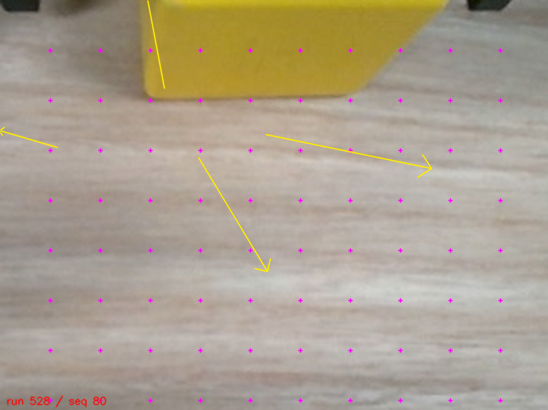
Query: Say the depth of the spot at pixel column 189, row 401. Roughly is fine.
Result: 0.16 meters, roughly.
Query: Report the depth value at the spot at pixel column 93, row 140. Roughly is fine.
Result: The spot at pixel column 93, row 140 sits about 0.16 meters away.
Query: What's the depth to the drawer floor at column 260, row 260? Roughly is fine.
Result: 0.17 meters.
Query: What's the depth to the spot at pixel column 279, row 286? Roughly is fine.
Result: It's roughly 0.16 meters from the lens.
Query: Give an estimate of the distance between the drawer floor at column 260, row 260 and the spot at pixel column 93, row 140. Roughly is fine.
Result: It's about 0.05 meters.
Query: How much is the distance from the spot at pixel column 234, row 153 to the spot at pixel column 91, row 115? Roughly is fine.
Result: Around 0.03 meters, point to point.
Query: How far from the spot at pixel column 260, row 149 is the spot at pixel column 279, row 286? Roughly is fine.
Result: It comes to 0.03 meters.
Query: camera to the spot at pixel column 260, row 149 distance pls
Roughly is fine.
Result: I'd say 0.17 meters.
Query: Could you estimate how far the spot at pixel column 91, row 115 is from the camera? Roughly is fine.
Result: 0.17 meters or so.
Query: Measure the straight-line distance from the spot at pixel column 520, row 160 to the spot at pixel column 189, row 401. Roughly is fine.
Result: Around 0.10 meters, point to point.
